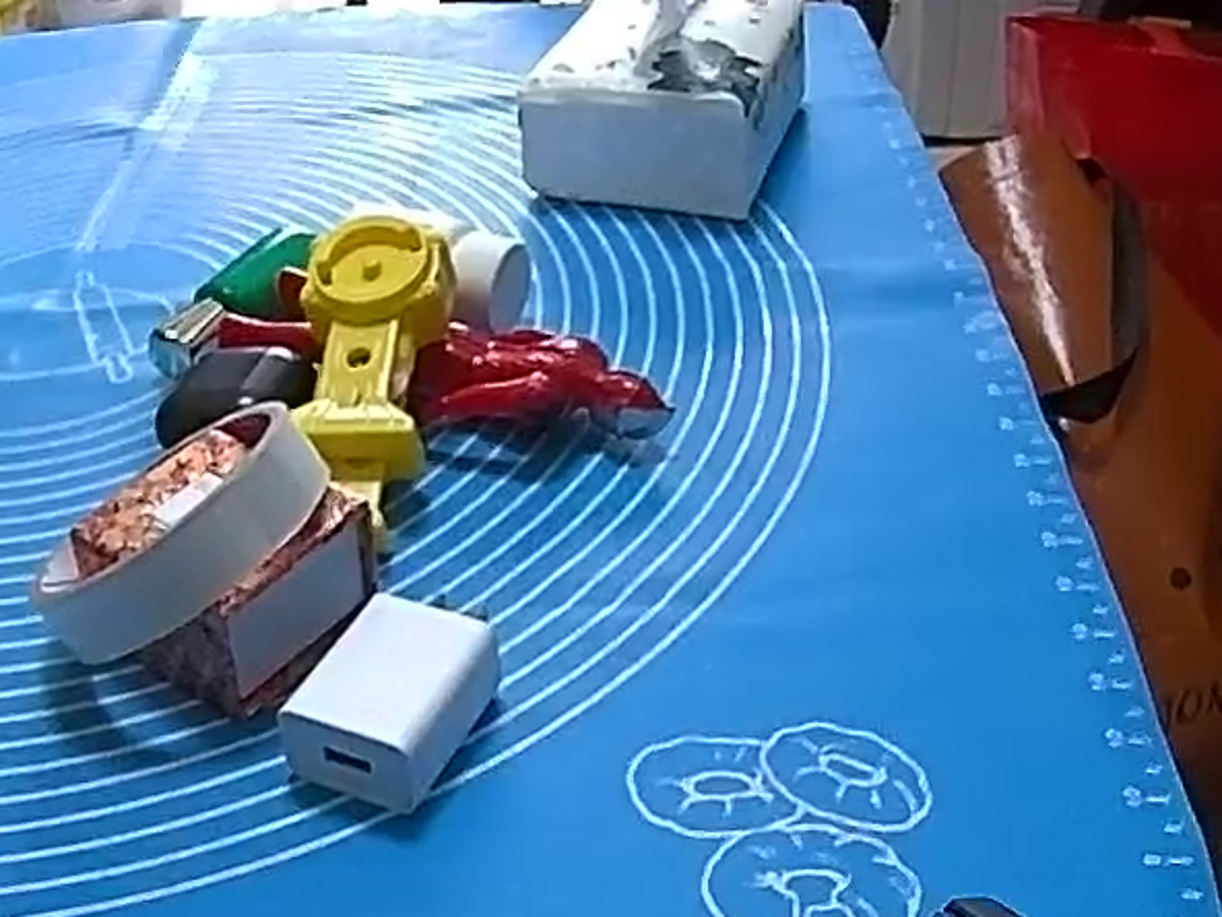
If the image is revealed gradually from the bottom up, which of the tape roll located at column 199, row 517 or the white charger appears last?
The tape roll.
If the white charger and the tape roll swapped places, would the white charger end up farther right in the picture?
No.
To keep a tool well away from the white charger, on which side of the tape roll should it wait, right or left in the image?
Left.
